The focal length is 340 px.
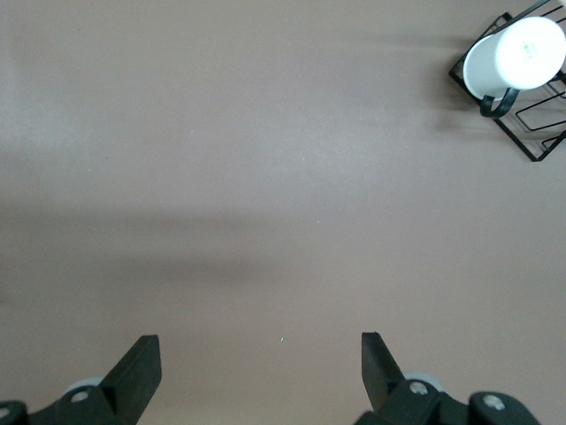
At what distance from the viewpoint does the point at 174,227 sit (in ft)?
1.958

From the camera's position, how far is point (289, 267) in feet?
2.005

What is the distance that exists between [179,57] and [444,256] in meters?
0.575

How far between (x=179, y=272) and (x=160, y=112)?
10.93 inches

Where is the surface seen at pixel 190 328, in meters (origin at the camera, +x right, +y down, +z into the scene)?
(-0.172, 0.207, 0.619)

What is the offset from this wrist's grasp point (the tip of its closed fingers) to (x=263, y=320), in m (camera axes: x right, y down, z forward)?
(-0.028, 0.135, 0.458)

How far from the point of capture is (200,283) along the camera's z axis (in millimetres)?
610

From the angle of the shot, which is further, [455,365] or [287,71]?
[455,365]

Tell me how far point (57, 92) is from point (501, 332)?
2.939ft

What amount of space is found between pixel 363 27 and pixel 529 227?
461 millimetres

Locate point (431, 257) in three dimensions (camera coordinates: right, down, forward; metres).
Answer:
(0.263, 0.078, 0.615)

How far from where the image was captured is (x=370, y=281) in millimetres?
618

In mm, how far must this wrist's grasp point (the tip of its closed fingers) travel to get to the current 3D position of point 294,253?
445

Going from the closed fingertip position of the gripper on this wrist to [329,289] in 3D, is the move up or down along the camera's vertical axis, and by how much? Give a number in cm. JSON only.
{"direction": "down", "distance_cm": 7.6}

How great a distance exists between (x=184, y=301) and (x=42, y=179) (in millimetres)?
320

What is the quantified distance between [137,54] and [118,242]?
319 mm

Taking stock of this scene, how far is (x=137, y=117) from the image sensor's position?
57.3 centimetres

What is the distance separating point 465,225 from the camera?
0.610 meters

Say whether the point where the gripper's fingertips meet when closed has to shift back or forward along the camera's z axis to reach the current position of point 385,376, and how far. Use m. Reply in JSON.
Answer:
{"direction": "back", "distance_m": 0.049}

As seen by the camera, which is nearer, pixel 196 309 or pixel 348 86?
pixel 348 86

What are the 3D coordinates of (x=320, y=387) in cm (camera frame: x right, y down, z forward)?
(6.6, 32.6, 64.0)

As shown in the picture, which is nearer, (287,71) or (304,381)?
(287,71)

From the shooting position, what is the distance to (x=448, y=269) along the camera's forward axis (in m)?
0.619

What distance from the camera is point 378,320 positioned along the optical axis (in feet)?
2.058

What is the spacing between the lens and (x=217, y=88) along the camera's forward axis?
57.1cm
